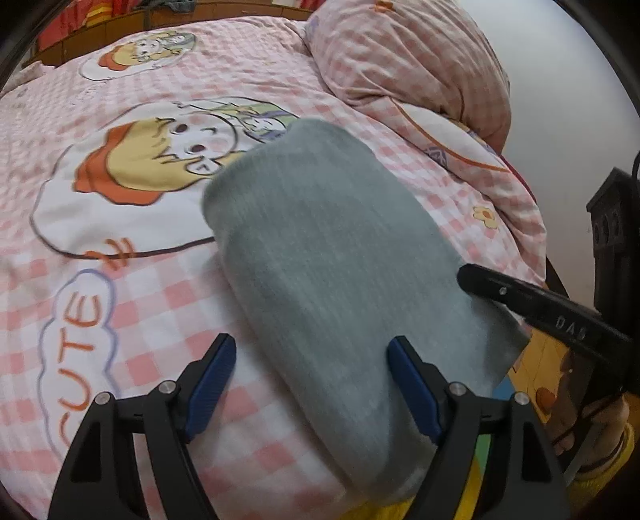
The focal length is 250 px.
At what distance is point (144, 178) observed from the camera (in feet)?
0.54

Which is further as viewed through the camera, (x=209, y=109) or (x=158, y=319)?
(x=209, y=109)

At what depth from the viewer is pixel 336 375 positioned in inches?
4.05

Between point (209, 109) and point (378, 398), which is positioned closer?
point (378, 398)

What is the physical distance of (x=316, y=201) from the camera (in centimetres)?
13.2

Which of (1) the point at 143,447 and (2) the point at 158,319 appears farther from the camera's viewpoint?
(2) the point at 158,319

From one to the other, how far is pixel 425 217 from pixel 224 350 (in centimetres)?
16.6

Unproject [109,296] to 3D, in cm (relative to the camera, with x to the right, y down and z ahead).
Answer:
(-11.9, 1.4, 10.8)

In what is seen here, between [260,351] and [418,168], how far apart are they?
30.1cm

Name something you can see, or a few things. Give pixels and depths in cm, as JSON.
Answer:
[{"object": "pink checked bed sheet", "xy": [132, 303], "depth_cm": 11.2}]

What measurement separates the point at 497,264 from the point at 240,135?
0.32m

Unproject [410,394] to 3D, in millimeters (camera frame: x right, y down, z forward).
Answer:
(41, 49, 84)

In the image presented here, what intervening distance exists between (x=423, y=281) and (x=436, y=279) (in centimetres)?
1.4

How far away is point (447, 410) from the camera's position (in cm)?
6.3

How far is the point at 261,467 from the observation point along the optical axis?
9.1 cm

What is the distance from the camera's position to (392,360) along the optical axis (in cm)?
10.7

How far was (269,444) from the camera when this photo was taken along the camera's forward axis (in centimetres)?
9.8

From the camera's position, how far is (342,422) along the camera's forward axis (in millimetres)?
97
